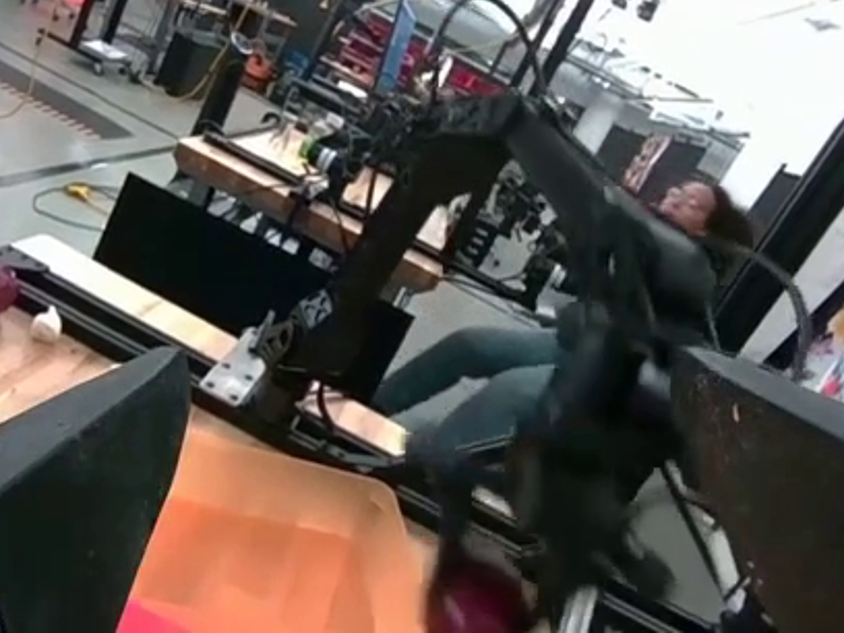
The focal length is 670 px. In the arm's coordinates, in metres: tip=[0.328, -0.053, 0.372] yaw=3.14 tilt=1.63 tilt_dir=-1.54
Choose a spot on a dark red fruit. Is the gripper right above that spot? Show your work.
Dark red fruit: pixel (476, 600)
Where the gripper would land: below the picture
Offset right in the picture: about 0.172 m
Offset up in the picture: about 0.252 m
Picture right, in the arm's axes = (cos(yaw), sin(yaw)) = (cos(3.14), sin(3.14)) = (-1.000, 0.002)
Picture up, in the arm's axes = (-sin(yaw), cos(yaw)) = (-0.002, -1.000)
Move = offset right * picture right + offset up * picture up = 0.172 * (-1.000, 0.002) + 0.252 * (-0.002, -1.000) = (-0.173, -0.252) m
Goal = tip + move = (0.328, -0.053) + (-0.173, -0.252) = (0.155, -0.305) m
Distance to move = sqrt((-0.173)^2 + (-0.252)^2) = 0.306 m
Lined up (within 0.02 m)? 0.306 >= 0.02, so no
